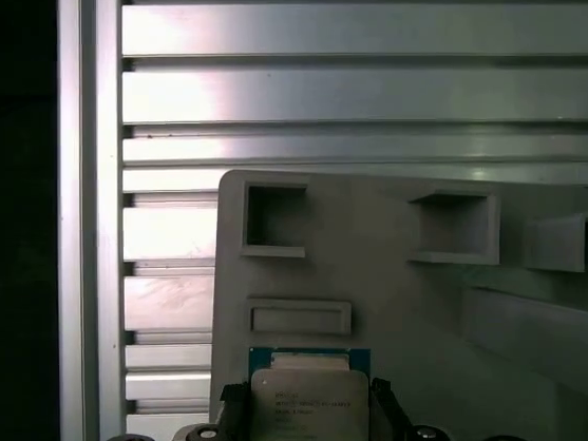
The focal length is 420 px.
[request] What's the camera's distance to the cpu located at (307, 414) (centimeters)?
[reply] The camera is 14.5 centimeters from the cpu located at (307, 414).
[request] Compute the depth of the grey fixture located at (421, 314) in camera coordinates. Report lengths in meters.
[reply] It's 0.238 meters away.
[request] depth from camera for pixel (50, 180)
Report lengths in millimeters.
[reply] I'd say 1038 millimeters.
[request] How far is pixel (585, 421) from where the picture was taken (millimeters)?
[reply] I'd say 241 millimeters.
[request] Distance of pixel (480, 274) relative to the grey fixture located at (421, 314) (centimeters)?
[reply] 4.1 centimeters or so.
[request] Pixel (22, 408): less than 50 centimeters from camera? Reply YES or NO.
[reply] NO.
